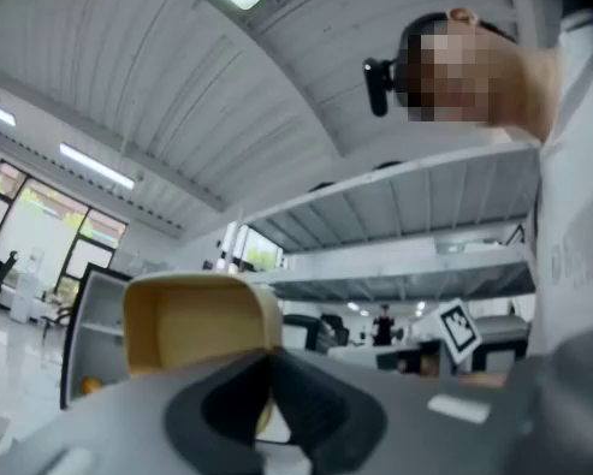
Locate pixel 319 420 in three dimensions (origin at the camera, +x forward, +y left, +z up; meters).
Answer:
(0.059, -0.014, -0.081)

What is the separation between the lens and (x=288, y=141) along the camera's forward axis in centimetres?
178.6

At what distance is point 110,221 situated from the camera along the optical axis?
2.519m

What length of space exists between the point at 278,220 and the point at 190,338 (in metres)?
1.094

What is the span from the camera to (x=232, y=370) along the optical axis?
0.227ft

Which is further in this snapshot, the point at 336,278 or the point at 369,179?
the point at 369,179

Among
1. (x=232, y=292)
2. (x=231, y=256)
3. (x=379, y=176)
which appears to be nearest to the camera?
(x=232, y=292)

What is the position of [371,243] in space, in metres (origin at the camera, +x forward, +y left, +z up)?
(1.265, -0.527, -0.036)

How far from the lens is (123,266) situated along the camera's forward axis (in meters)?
2.308

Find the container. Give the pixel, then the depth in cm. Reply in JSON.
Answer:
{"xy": [195, 324], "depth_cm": 13.7}

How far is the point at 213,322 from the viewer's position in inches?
5.32

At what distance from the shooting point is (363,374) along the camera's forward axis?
0.065m

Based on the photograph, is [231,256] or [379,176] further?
[231,256]

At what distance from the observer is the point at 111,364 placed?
1.192 feet

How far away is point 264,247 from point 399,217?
449.7 cm

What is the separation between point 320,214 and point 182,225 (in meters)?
3.665

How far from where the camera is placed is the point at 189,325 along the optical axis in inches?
5.40

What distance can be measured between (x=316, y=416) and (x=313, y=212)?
1032 mm
